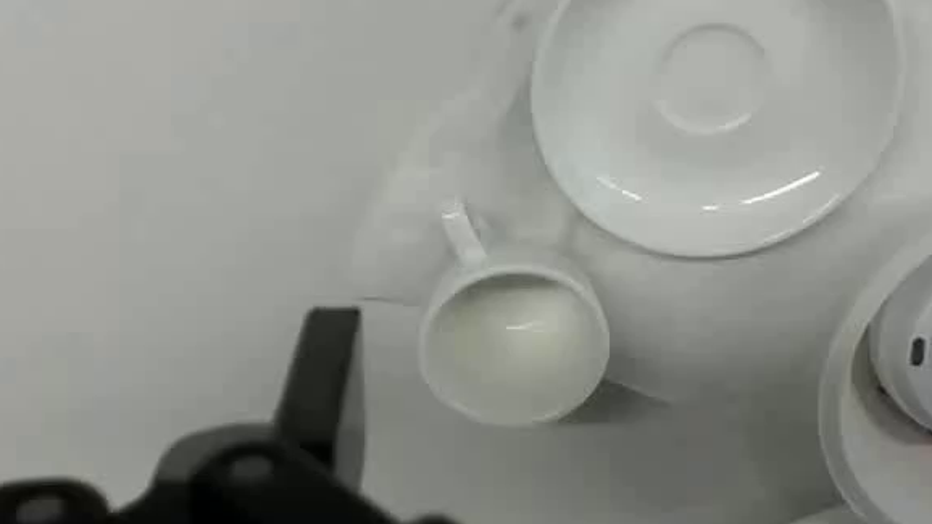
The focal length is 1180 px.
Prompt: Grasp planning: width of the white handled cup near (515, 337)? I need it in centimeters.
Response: 6.1 centimeters

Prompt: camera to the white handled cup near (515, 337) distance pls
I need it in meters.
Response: 0.425 meters

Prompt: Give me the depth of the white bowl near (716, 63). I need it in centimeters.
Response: 39.1 centimeters

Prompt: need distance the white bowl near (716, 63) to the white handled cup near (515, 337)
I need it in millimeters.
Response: 120 millimeters

